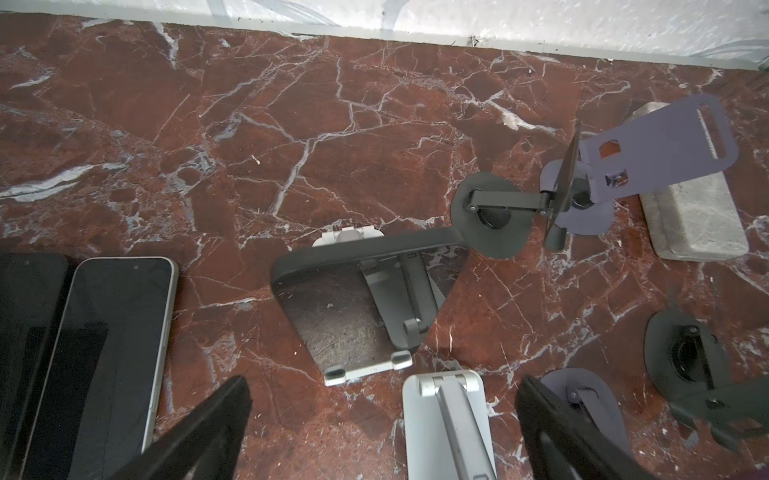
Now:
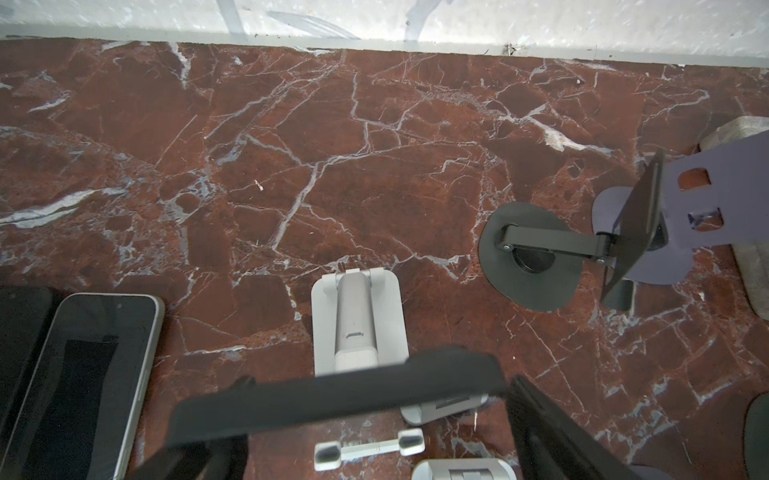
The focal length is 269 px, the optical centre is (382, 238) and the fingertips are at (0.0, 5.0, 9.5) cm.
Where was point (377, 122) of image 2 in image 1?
[360, 103]
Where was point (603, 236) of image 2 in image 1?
[545, 194]
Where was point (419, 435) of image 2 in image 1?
[408, 354]
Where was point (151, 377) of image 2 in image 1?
[171, 327]
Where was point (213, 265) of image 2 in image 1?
[219, 231]
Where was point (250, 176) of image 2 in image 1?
[247, 151]
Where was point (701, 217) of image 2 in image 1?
[614, 177]
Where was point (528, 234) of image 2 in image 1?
[488, 195]
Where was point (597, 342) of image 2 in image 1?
[543, 280]
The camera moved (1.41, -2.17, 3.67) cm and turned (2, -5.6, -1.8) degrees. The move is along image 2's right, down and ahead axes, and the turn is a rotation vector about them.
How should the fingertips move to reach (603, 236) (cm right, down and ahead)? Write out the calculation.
Same point in image 1: (545, 194)
Lens distortion: small, but non-square pixels can throw off triangulation
Estimated depth ≈ 17.5 cm
Right of the camera = (x - centre x) × depth / focal length = (603 - 382) × 17.5 / 269 = 14.4 cm
Down from the camera = (y - centre y) × depth / focal length = (236 - 238) × 17.5 / 269 = -0.1 cm
Offset = (right, down, depth) - fingertips = (14.4, -0.1, 17.5) - (0.0, 5.0, 9.5) = (14.4, -5.1, 8.0) cm
Between the fingers? no
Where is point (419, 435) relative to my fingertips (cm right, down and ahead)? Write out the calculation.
Same point in image 1: (408, 354)
Lens distortion: small
With the camera's turn undone = (408, 354) rotated by (-2, 5.6, 1.8) degrees = (432, 368)
Disparity in y = 368 - 435 = -67 px
Pixels from centre = 368 - 238 = 130 px
Depth = (focal length × move down - pixels from centre × move ahead) / disparity = (269 × (-2.17) - 130 × 3.67) / (-67) = (-583.73 - 477.1) / (-67) = -1060.83 / (-67) = 15.8 cm
Right of the camera ≈ 2.2 cm
Down from the camera ≈ 10.8 cm
Offset = (right, down, depth) - fingertips = (2.2, 10.8, 15.8) - (0.0, 5.0, 9.5) = (2.2, 5.8, 6.3) cm
Between the fingers? no
